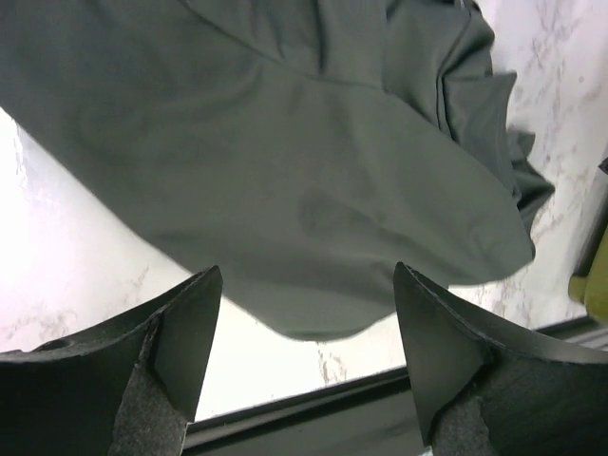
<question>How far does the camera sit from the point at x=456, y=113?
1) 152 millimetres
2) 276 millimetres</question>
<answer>2) 276 millimetres</answer>
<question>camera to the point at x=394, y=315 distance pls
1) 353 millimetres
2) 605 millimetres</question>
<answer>1) 353 millimetres</answer>
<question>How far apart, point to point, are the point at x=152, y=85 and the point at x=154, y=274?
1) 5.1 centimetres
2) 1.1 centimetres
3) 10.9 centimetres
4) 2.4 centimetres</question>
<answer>3) 10.9 centimetres</answer>
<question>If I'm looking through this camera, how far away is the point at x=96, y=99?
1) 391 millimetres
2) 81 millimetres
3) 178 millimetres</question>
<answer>3) 178 millimetres</answer>
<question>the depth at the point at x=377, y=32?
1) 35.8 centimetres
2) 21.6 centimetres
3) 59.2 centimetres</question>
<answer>2) 21.6 centimetres</answer>
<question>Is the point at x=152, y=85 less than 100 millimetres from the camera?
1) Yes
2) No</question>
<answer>2) No</answer>
